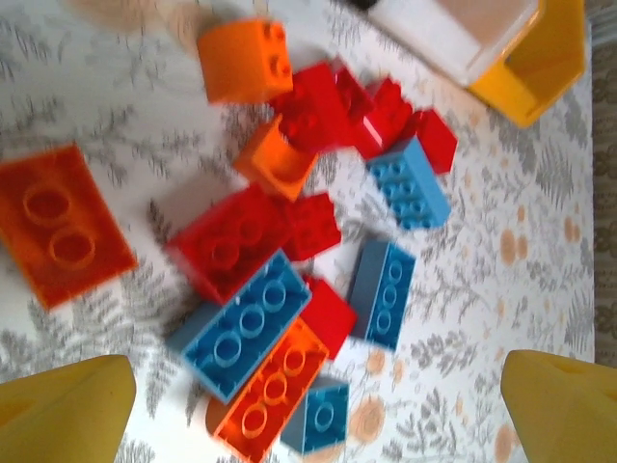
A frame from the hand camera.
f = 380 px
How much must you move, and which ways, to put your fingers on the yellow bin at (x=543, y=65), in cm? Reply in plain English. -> Looks like 21.5 centimetres to the right, 6.1 centimetres up and 31.6 centimetres forward.
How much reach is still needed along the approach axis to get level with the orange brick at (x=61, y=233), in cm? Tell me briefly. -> 4.1 centimetres from the fingertips.
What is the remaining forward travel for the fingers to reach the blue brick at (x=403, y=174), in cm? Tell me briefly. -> 16.8 centimetres or so.
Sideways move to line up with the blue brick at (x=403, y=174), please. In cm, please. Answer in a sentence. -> I'd say 5.7 centimetres to the right.
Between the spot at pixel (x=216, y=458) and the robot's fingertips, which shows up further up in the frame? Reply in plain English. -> The robot's fingertips are further up in the frame.
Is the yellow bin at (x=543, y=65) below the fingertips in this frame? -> No.
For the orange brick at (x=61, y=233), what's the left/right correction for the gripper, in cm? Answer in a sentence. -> That's 8.5 centimetres to the left.
